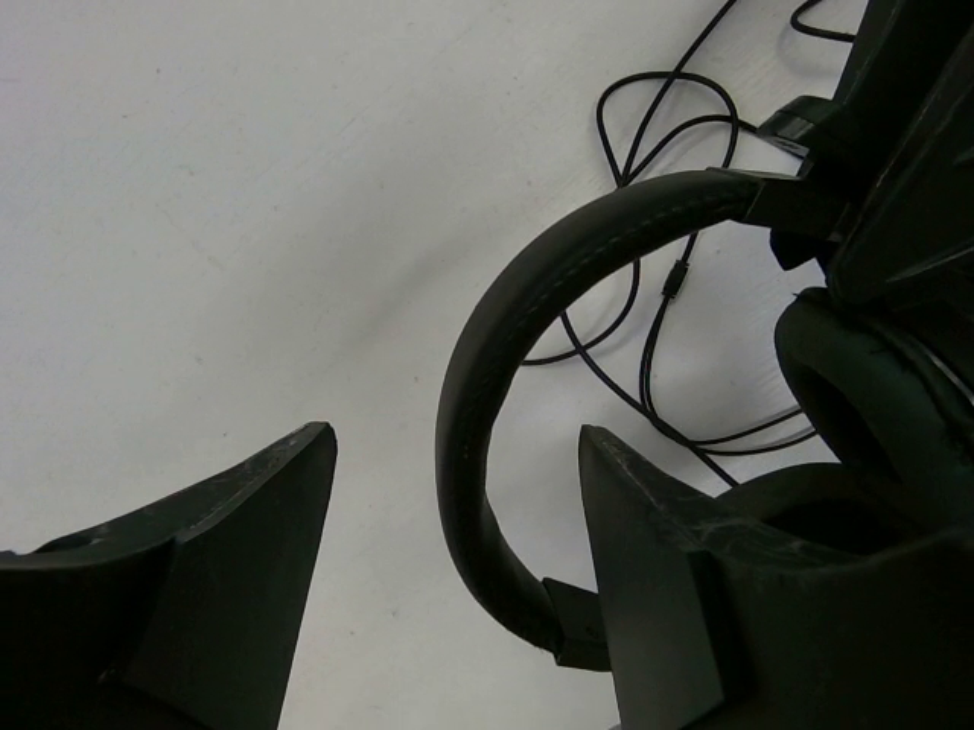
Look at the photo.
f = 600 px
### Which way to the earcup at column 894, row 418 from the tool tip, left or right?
right

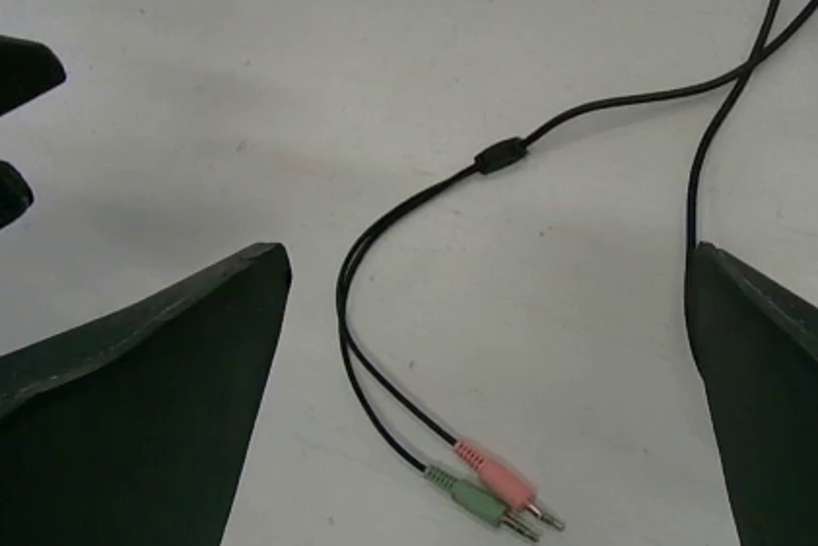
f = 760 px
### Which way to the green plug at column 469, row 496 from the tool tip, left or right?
left

